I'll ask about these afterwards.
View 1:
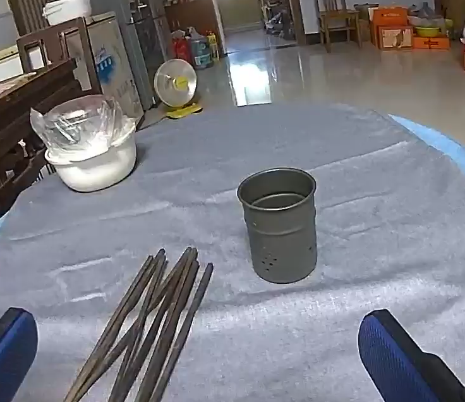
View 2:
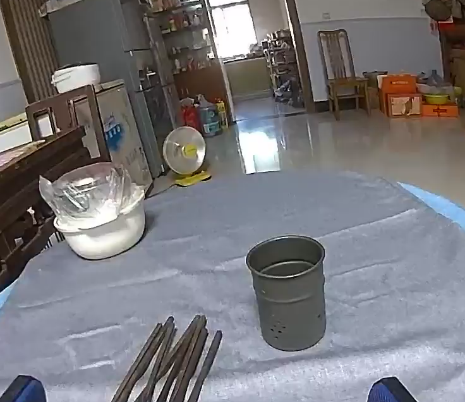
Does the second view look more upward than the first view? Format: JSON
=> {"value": "yes"}
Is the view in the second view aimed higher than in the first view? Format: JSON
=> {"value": "yes"}
